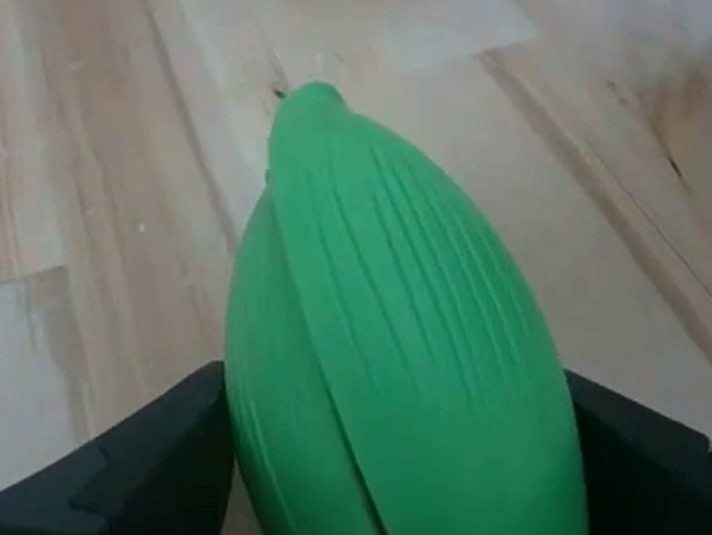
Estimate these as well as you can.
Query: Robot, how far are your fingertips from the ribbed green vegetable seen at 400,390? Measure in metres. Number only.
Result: 0.04
